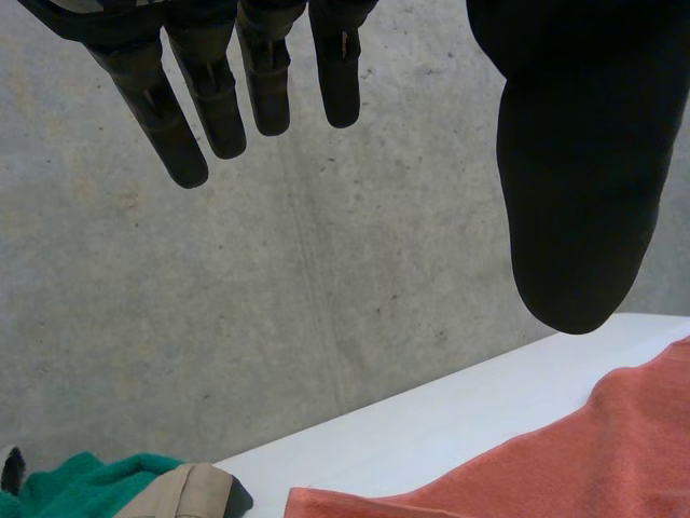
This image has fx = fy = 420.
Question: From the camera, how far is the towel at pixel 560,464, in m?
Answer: 0.428 m

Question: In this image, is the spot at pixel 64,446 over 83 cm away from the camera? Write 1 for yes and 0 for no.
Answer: 0

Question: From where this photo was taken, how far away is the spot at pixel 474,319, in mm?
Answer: 815 mm

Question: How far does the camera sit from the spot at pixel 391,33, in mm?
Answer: 780 mm

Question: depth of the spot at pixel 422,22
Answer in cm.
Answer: 80.3 cm

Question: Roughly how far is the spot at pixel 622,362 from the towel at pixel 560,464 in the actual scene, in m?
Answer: 0.304 m

